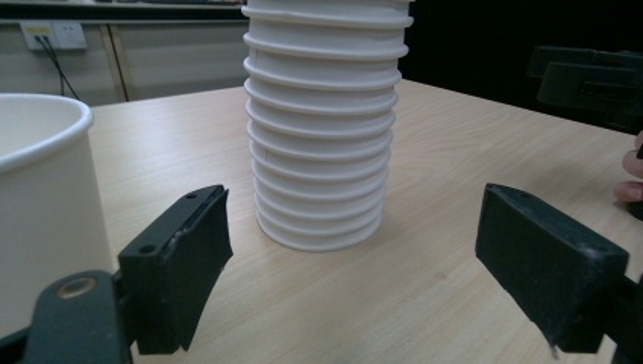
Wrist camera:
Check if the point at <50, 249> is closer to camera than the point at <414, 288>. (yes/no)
Yes

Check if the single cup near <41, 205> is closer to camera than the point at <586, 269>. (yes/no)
No

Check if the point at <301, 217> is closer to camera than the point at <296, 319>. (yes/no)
No

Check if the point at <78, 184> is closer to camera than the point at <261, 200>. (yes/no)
Yes

